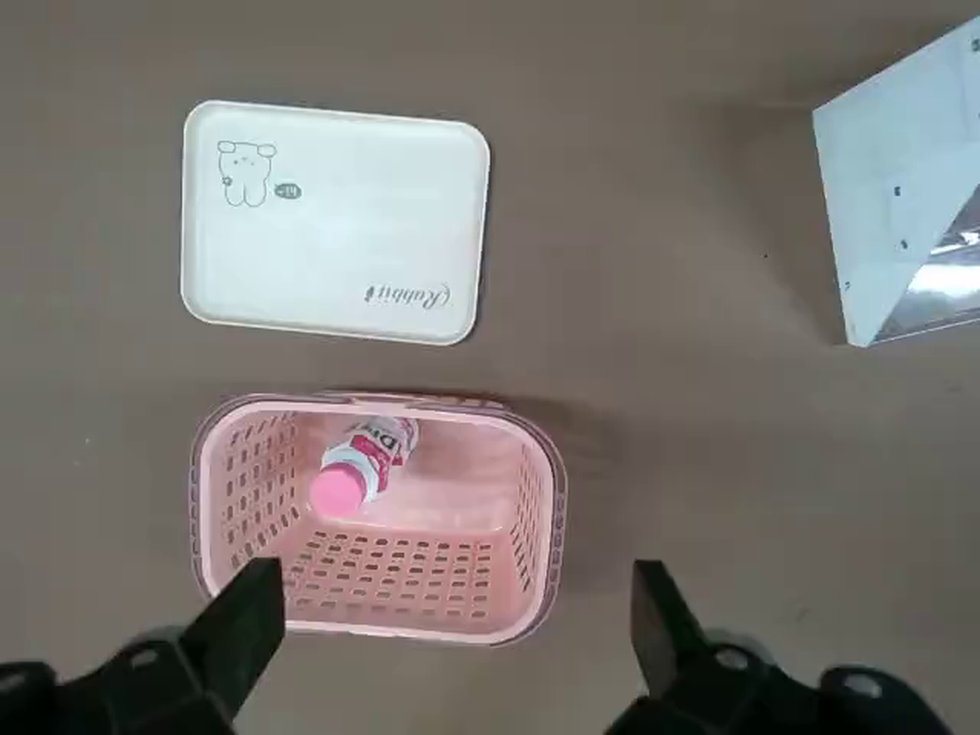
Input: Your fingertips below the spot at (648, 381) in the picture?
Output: yes
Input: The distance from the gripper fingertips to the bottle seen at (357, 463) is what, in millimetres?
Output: 315 mm
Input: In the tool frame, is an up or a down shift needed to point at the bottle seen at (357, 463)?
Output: down
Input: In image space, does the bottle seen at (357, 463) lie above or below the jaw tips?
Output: above
